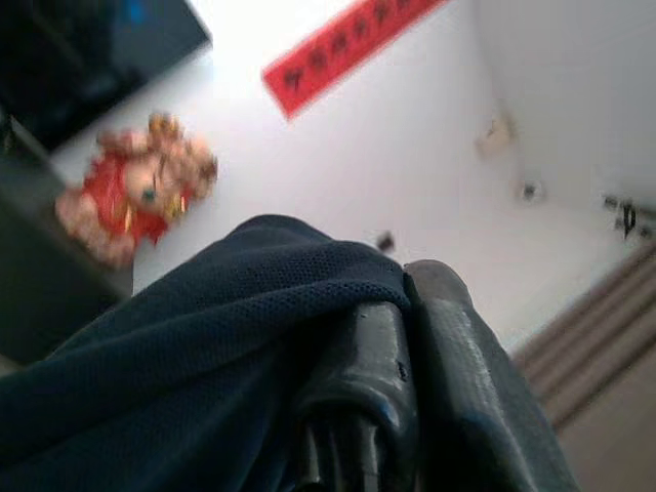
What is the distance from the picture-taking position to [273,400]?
0.241 ft

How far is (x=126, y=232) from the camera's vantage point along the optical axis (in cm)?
121.4

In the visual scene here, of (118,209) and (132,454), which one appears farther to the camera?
(118,209)

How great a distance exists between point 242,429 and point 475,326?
44mm

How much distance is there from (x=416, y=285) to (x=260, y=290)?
1.20 inches

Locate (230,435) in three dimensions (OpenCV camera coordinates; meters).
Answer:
(-0.017, 0.033, 0.071)

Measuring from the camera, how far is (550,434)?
0.060 m

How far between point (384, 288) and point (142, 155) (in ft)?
4.123

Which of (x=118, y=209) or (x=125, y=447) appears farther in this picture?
(x=118, y=209)

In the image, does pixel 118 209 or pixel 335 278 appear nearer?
pixel 335 278

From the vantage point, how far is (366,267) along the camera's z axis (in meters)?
0.081

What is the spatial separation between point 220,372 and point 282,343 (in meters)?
0.012

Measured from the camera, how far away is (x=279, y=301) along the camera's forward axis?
0.070m

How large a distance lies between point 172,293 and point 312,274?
2.8 centimetres

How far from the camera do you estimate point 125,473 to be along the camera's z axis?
65mm

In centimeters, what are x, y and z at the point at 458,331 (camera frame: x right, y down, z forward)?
(2.0, 1.4, 6.5)

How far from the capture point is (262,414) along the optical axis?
73mm

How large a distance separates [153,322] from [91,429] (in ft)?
0.065

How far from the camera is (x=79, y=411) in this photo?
0.067m

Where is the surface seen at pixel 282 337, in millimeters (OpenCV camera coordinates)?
(-8, 17, 73)

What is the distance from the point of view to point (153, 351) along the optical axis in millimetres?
68
